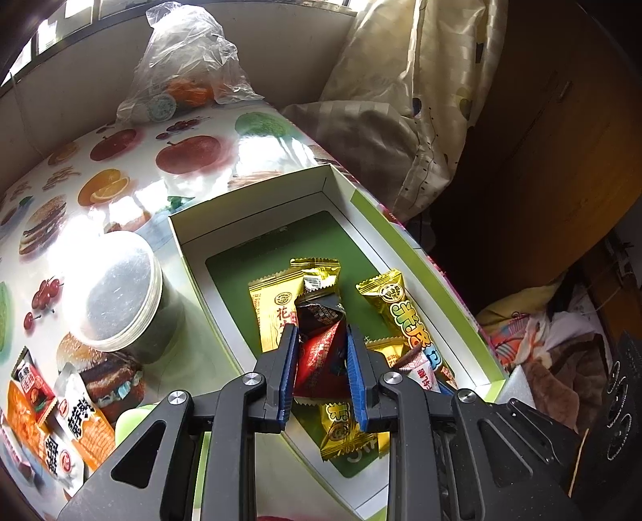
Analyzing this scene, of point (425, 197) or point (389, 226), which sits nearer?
point (389, 226)

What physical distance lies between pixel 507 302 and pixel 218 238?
0.883m

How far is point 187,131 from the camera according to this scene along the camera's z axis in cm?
26.5

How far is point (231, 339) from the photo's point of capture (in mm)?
152

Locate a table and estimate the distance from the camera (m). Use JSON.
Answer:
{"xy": [193, 168], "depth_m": 0.228}

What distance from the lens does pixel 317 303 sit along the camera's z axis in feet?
0.434

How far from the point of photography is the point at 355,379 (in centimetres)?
8.4

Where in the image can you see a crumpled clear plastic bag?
[189, 64]

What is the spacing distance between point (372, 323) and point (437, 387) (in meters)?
0.067

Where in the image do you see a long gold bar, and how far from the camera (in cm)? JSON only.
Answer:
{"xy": [405, 317], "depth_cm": 16.2}

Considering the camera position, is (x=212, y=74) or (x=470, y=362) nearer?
(x=470, y=362)

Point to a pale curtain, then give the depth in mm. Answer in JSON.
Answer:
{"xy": [421, 100], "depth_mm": 379}

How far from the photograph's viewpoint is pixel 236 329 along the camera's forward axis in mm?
156

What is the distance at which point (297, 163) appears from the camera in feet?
0.857

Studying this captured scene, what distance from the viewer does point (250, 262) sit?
0.183 meters

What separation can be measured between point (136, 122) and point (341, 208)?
1.156 feet

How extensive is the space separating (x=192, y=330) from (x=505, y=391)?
0.269 m

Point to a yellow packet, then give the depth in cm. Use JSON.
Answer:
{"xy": [277, 309], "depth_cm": 14.8}

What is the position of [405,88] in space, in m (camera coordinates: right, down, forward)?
(0.195, -0.409, 0.424)

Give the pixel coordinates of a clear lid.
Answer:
[116, 293]

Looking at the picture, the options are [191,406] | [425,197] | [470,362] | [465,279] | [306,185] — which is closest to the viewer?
[191,406]

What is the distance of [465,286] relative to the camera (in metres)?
0.839

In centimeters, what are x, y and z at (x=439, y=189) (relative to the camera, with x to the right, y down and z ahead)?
(27.1, -18.0, 48.9)
